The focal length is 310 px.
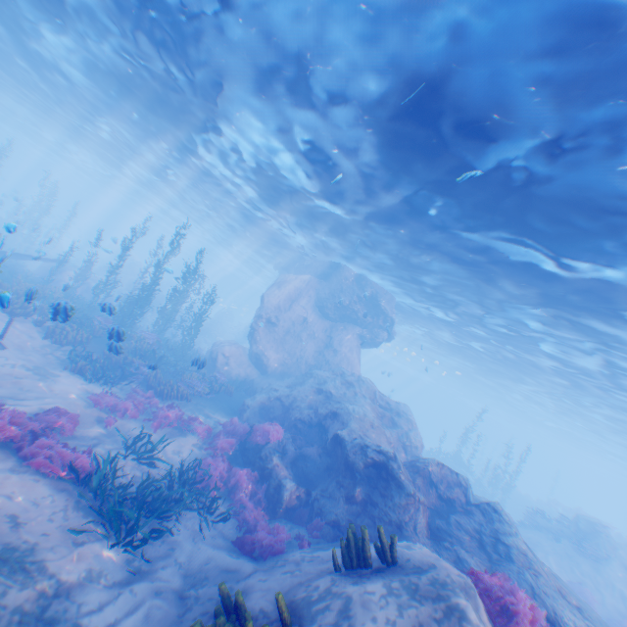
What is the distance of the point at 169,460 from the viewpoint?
411 inches

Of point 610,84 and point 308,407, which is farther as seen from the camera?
point 308,407

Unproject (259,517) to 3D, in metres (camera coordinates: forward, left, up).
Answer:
(9.47, 1.64, -6.17)

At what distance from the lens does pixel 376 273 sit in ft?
76.5

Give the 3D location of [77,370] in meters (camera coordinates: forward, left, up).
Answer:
(13.32, 10.01, -2.44)

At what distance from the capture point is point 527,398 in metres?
37.3

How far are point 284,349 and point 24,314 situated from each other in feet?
47.0

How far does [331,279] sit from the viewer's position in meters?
25.9

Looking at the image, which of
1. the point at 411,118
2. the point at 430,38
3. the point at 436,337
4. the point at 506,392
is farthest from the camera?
the point at 506,392

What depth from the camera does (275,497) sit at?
10.3 metres

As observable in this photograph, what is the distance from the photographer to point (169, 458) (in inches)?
415

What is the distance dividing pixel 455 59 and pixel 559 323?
14.4 meters

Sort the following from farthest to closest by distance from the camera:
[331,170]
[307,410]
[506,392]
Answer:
[506,392] → [307,410] → [331,170]

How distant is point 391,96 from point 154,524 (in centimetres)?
1283

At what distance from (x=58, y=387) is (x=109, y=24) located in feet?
45.7

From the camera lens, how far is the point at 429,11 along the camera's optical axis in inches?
252

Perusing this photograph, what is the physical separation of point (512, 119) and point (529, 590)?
37.5ft

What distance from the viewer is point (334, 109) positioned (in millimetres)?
10211

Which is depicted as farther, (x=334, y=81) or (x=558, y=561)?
(x=558, y=561)

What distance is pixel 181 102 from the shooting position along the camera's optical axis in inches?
580

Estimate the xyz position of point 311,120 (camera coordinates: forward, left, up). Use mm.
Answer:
(11273, 88, 6958)

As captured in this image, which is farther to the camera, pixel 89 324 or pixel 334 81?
pixel 89 324

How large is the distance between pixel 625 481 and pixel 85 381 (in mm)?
96233
